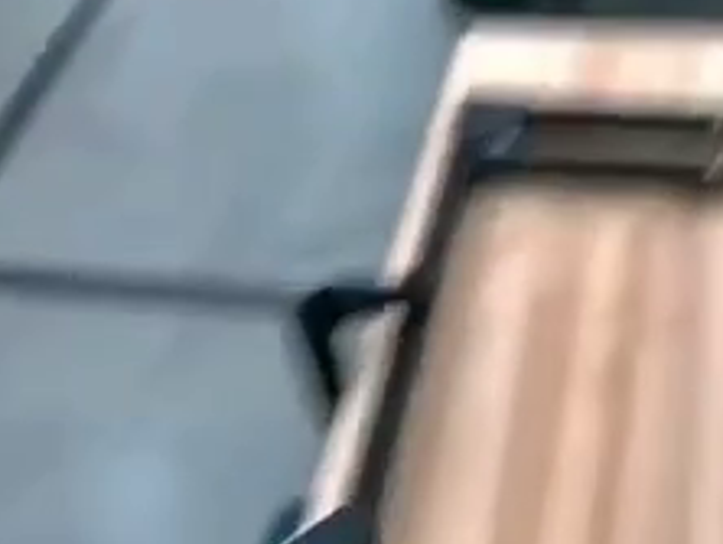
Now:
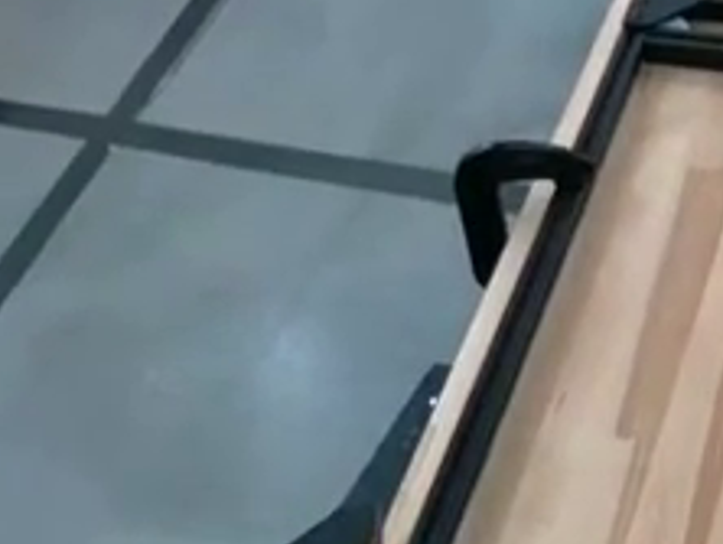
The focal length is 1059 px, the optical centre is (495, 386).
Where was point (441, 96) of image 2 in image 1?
[265, 209]
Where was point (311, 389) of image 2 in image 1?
[153, 528]
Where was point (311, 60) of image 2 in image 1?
[126, 181]
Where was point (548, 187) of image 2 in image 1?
[388, 325]
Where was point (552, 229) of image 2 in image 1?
[396, 370]
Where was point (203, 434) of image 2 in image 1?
out of view
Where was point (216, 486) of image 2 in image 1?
out of view
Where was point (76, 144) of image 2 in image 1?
out of view
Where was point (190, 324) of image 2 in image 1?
[14, 470]
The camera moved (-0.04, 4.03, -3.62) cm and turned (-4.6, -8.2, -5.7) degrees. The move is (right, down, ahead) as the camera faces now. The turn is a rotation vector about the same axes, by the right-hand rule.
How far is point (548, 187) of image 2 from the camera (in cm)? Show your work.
Match in image 1: (388, 325)
Lens distortion: small
Corrected for the turn = (388, 325) rotated by (4.6, 8.2, 5.7) degrees = (550, 237)
Shift in y = 237 - 187 = 50 px
Pixels from centre = 237 - 386 = -149 px
Depth = (focal length × move down - pixels from centre × move ahead) / shift = (1059 × 4.03 - (-149) × (-3.62)) / 50 = (4267.77 - 539.38) / 50 = 3728.39 / 50 = 74.6 cm
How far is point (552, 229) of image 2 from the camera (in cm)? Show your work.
Match in image 1: (396, 370)
Lens distortion: small
Corrected for the turn = (396, 370) rotated by (4.6, 8.2, 5.7) degrees = (554, 283)
Shift in y = 283 - 229 = 54 px
Pixels from centre = 283 - 386 = -103 px
Depth = (focal length × move down - pixels from centre × move ahead) / shift = (1059 × 4.03 - (-103) × (-3.62)) / 54 = (4267.77 - 372.86) / 54 = 3894.91 / 54 = 72.1 cm
